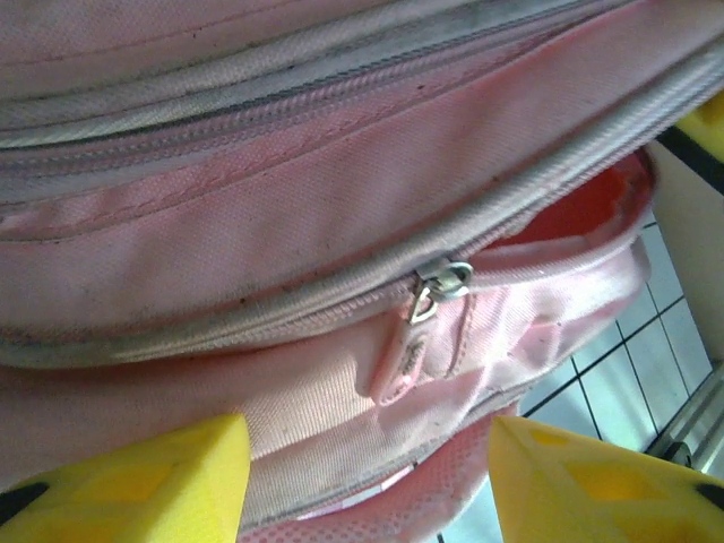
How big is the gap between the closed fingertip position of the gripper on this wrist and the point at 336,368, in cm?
1.6

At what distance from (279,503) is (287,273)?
5.7 cm

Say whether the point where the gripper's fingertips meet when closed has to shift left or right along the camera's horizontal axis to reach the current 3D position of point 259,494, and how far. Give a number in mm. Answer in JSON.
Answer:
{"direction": "left", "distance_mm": 24}

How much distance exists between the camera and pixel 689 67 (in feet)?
0.309

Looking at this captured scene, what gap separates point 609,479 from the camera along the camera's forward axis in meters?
0.072

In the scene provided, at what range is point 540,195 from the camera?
0.298 feet

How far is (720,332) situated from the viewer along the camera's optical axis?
22.72 inches

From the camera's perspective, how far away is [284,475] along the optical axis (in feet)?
0.334

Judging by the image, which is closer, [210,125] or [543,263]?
[210,125]

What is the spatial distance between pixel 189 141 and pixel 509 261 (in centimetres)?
7.2

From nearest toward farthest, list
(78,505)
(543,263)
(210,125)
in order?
(78,505) → (210,125) → (543,263)

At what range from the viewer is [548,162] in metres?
0.090

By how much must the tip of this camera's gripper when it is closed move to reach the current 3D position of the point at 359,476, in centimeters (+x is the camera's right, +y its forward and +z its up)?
(-0.2, 1.6, -1.6)

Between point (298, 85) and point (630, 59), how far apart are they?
7.0 cm

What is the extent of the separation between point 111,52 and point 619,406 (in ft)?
1.567

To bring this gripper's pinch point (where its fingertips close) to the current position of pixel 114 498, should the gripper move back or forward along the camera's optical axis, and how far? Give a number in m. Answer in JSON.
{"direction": "back", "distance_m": 0.031}

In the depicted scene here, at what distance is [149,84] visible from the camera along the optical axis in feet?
0.244

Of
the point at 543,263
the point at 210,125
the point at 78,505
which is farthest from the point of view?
the point at 543,263

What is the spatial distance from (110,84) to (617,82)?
9.7cm

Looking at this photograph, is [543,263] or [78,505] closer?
[78,505]

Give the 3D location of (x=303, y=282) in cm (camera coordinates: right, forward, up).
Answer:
(-1.1, 8.5, -0.2)

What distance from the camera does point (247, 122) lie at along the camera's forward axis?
81mm

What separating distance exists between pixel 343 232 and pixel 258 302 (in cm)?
2.1

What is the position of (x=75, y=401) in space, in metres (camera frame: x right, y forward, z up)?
(-0.054, 0.084, -0.024)

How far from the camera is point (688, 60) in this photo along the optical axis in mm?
95

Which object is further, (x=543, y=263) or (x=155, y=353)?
(x=543, y=263)

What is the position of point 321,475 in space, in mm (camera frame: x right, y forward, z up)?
(-9, 105, -48)
